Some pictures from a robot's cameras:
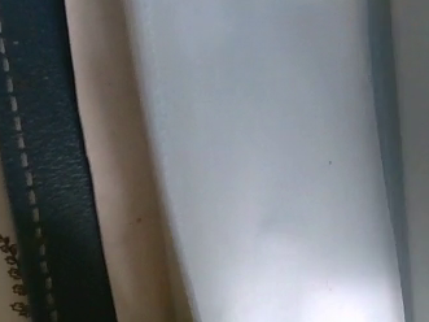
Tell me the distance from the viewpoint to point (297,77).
0.098 metres

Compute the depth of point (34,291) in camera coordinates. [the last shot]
0.082 metres

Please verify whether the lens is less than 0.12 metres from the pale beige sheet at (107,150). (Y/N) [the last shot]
Y

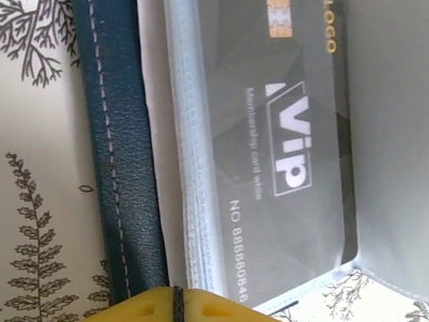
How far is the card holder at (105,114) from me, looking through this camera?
0.091 metres

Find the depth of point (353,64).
0.132 metres

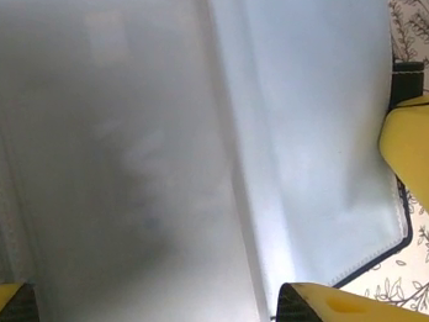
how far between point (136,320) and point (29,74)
0.058 metres

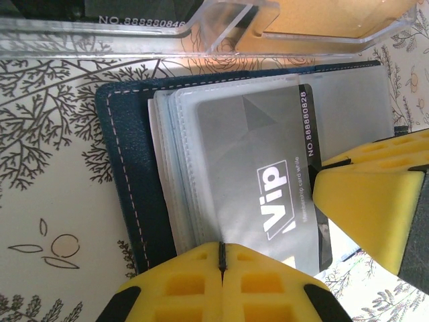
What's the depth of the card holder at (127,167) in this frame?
0.081 metres

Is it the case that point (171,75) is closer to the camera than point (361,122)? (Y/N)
Y

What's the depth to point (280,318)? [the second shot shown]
0.133 metres

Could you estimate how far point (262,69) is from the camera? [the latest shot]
0.114 metres

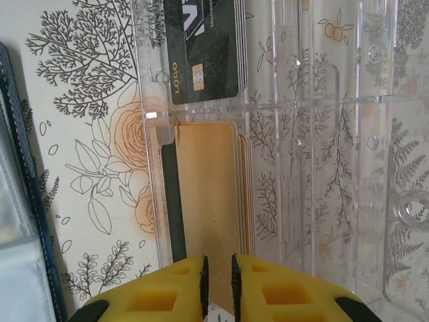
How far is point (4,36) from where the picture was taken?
0.116 metres

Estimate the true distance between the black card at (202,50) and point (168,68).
0.035 metres

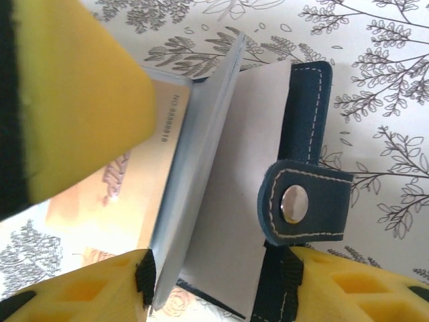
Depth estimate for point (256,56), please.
0.142 metres

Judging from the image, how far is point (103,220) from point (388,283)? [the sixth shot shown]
0.121 metres

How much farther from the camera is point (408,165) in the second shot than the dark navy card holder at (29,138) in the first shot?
0.045 metres

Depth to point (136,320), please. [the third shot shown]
0.108 metres

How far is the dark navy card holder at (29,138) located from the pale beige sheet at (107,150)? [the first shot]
0.013 metres

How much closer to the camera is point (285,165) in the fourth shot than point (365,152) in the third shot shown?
0.052 metres

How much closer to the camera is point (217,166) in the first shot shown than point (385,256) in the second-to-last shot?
0.159 metres

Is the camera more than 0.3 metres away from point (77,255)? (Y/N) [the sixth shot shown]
N

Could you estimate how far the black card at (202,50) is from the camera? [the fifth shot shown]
0.117 metres

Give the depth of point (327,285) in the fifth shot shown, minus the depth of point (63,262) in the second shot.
-0.022 metres

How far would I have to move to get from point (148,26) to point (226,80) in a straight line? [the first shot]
0.017 metres

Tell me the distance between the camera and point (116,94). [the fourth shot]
0.079 metres

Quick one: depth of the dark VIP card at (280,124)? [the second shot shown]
0.114 metres

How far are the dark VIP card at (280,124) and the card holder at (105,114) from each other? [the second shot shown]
0.047 metres

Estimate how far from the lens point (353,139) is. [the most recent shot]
0.119 metres

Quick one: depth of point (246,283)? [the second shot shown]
0.109 metres

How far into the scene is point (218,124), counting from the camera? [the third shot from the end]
0.090 metres

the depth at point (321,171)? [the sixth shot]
0.075 metres

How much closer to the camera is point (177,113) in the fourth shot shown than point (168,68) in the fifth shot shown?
0.063 metres

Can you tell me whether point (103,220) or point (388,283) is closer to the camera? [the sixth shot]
point (388,283)

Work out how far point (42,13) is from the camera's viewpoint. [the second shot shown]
0.085 metres

